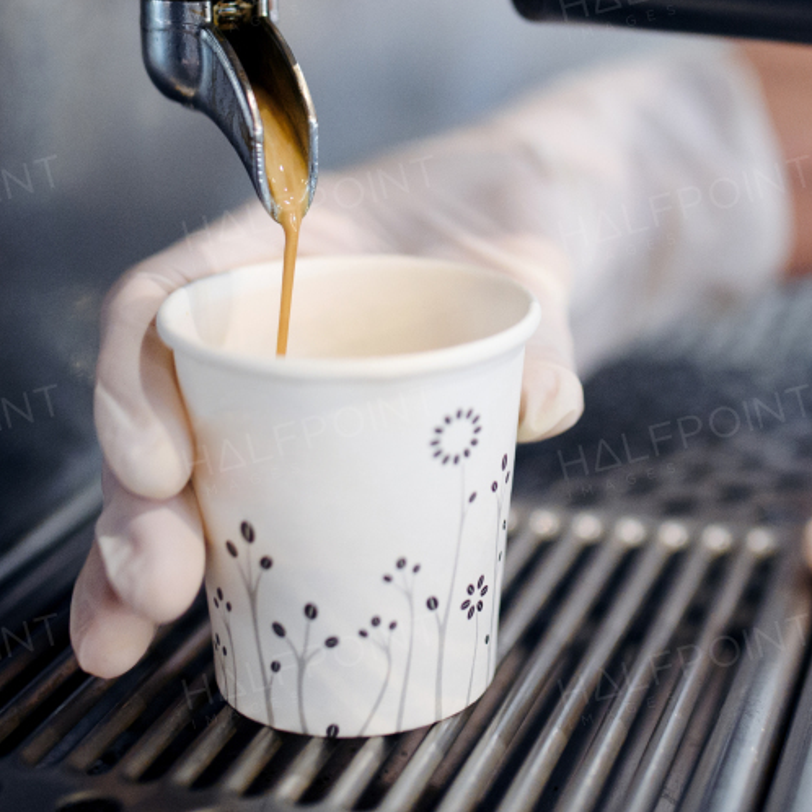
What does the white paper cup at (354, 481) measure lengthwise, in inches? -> 3.0 in
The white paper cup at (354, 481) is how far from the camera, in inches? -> 13.1 in
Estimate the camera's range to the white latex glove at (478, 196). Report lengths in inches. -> 18.5 in
